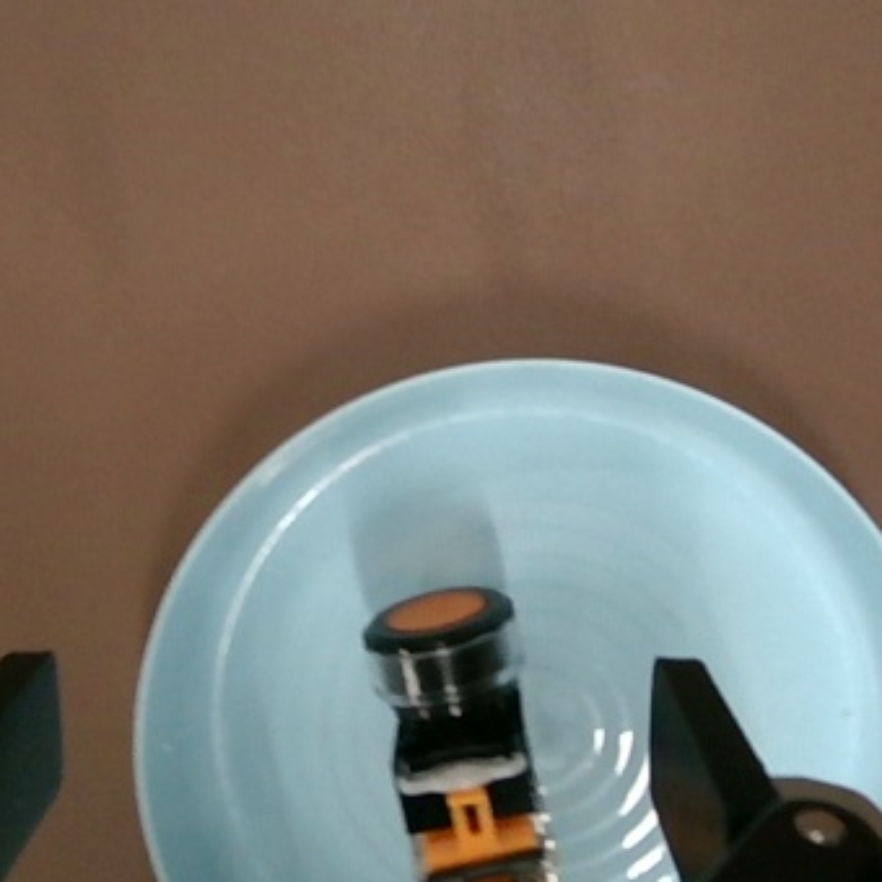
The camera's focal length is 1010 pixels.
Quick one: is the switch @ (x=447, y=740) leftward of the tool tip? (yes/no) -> No
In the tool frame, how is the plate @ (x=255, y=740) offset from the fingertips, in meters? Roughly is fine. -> Move the gripper 0.03 meters to the left, 0.05 meters down and 0.08 meters forward.
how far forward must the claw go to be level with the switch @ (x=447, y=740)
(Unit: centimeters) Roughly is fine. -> It's 5 centimeters.
